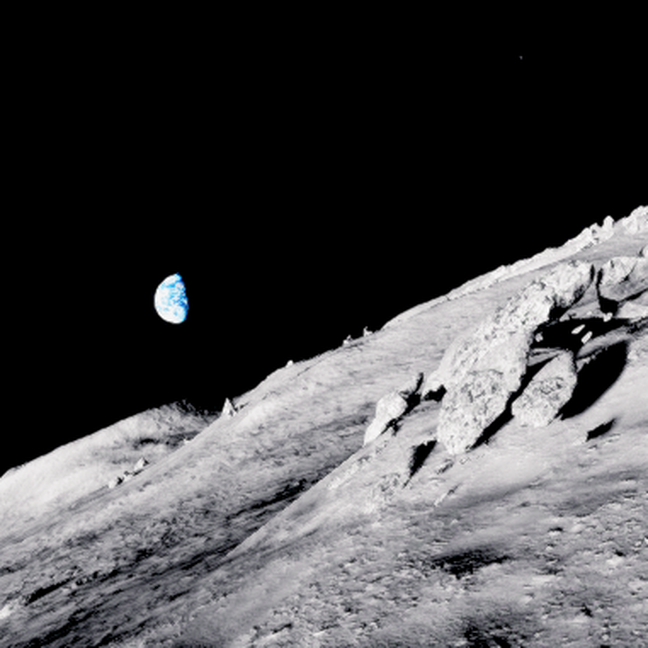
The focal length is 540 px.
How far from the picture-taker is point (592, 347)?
6.72 meters

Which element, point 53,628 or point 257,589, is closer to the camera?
point 257,589

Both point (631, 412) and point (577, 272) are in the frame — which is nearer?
point (631, 412)

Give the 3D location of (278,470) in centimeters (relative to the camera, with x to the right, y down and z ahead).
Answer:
(-313, 1112, 4259)

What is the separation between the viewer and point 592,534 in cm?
293

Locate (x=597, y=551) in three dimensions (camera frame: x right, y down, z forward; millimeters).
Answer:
(1441, 1202, 2717)

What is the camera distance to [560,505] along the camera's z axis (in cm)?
357

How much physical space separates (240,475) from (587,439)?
4881 cm

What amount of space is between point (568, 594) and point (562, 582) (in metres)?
0.14

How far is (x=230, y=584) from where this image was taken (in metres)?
6.48

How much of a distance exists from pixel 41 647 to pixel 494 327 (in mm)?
10326

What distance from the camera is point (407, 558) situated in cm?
399

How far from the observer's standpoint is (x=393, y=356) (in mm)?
71040

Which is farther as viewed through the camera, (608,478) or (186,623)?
(186,623)

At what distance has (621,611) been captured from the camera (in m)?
2.15

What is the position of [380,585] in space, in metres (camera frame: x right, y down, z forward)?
(0.40, 1.77, 3.72)

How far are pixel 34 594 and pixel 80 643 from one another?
31.2m

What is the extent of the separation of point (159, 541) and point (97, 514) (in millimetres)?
45679

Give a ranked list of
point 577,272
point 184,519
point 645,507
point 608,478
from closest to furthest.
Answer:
point 645,507 < point 608,478 < point 577,272 < point 184,519

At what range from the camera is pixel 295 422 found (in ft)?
213

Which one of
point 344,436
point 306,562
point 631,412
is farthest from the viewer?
point 344,436

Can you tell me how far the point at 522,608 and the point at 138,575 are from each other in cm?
2015

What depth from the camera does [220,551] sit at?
12858 millimetres
